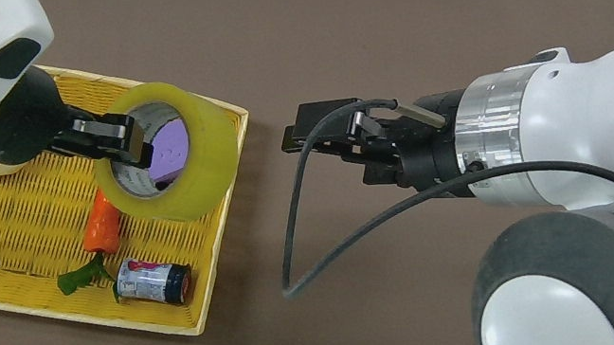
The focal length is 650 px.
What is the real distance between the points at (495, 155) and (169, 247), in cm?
58.8
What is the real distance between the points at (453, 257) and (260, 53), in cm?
38.3
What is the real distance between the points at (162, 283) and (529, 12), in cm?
61.2
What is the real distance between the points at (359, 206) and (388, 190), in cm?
5.1
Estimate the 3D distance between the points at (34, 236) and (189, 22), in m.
0.352
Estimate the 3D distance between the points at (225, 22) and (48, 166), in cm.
30.4
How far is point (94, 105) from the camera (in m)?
0.841
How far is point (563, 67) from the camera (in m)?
0.382
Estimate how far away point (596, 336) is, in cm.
26.3
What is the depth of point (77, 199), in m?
0.857
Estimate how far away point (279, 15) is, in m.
0.910
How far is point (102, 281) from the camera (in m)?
0.836
